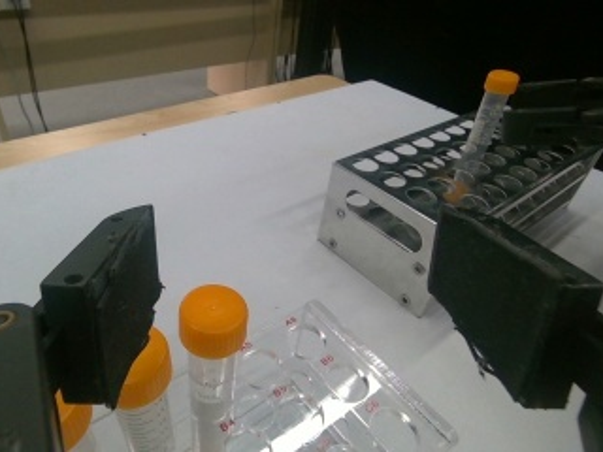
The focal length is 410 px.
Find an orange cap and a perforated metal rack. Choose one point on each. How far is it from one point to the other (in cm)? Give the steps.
Orange cap: pixel (215, 306), depth ≈ 12.2 cm
Perforated metal rack: pixel (389, 183), depth ≈ 27.9 cm
Offset in the image plane ≈ 11.7 cm
Depth offset = 27.9 - 12.2 = 15.7 cm
Straight-line distance = √(offset in the image plane² + depth offset²) = √(11.7² + 15.7²) = 19.6 cm
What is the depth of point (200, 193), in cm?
38.1
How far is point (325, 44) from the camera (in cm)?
153.1
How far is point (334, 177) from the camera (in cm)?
29.5
